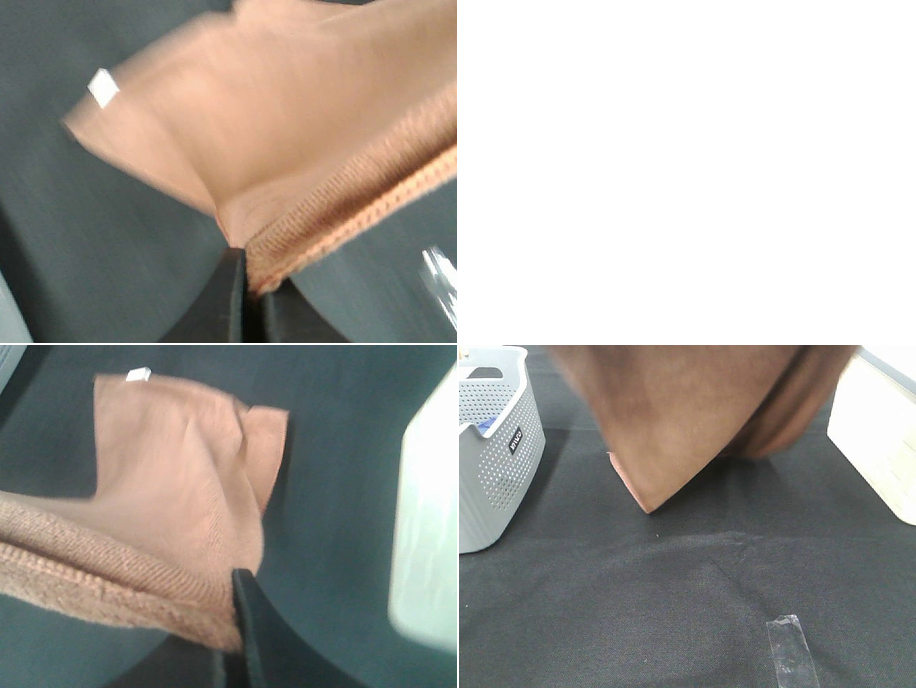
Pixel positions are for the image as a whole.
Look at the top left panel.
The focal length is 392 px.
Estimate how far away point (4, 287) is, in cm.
38.5
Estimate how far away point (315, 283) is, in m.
0.406
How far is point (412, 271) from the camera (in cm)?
41.6
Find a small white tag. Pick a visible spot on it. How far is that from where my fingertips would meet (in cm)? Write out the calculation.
Where the fingertips would meet: at (245, 276), depth ≈ 12.1 cm
Small white tag: at (102, 88), depth ≈ 44.6 cm
Ahead = object depth − fingertip depth = 44.6 − 12.1 = 32.5 cm
Right of the fingertips ≈ -16.1 cm
Down from the fingertips ≈ -12.8 cm
Distance = √(ahead² + right² + down²) = √(32.5² + (-16.1)² + (-12.8)²) = 38.5 cm
